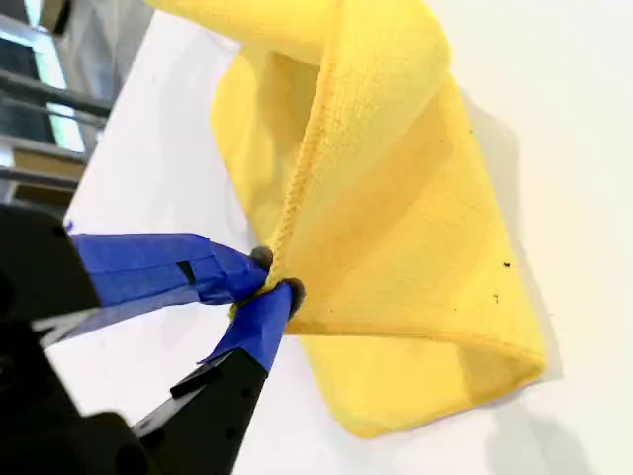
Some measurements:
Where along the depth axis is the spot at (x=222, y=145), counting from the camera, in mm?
386 mm

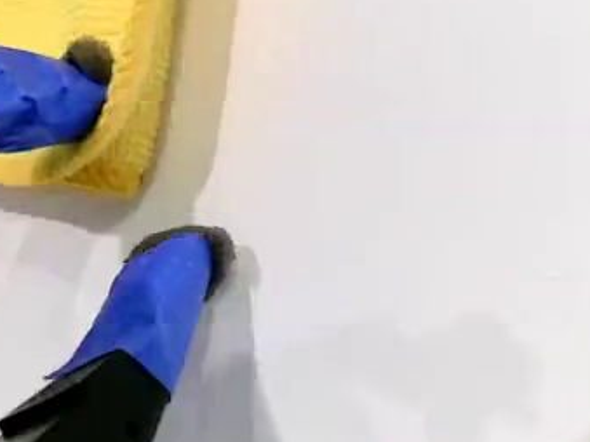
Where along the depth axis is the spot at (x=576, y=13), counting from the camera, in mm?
139 mm

